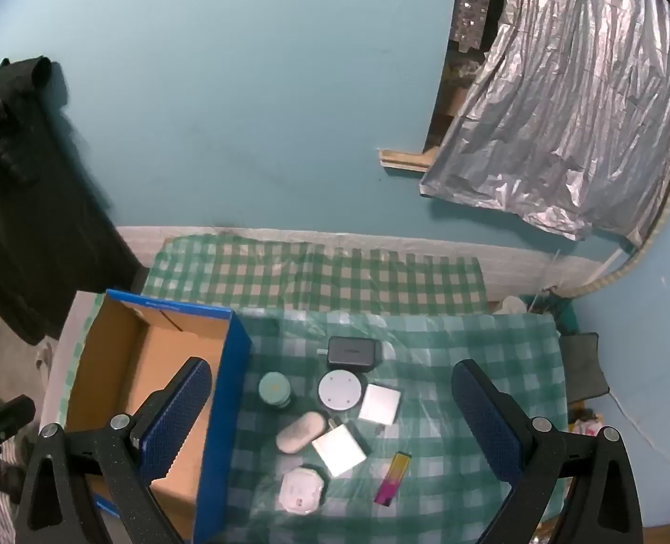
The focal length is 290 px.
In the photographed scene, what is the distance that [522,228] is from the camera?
2.658 feet

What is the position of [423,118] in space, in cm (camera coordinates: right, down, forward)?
(19.7, -34.4, 56.4)

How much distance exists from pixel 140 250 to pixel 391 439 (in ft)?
3.911

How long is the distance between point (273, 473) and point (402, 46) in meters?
0.747

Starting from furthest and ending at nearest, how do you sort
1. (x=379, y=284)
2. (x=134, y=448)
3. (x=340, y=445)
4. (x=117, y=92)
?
1. (x=379, y=284)
2. (x=117, y=92)
3. (x=340, y=445)
4. (x=134, y=448)

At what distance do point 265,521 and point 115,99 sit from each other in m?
0.943

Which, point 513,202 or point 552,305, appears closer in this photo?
point 513,202

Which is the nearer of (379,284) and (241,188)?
(241,188)

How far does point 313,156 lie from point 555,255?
0.963 meters

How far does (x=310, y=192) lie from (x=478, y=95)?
0.502m

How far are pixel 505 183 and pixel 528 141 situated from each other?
13.6 centimetres

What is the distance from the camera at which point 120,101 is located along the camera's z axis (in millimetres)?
499

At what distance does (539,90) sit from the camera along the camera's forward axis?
1.339ft

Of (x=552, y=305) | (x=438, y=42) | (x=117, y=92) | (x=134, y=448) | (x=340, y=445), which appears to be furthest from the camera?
(x=552, y=305)

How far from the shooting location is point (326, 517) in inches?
10.98

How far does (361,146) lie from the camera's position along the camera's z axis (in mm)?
648

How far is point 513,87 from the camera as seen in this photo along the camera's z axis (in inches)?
16.41

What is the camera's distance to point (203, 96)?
52.8 cm

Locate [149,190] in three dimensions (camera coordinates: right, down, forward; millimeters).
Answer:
(-599, -268, 776)

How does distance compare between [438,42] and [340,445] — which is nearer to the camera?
[340,445]

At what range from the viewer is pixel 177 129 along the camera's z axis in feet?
1.972

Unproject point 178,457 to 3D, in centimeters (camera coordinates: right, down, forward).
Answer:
(-22.4, 26.5, 31.0)

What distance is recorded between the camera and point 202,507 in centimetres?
21.7
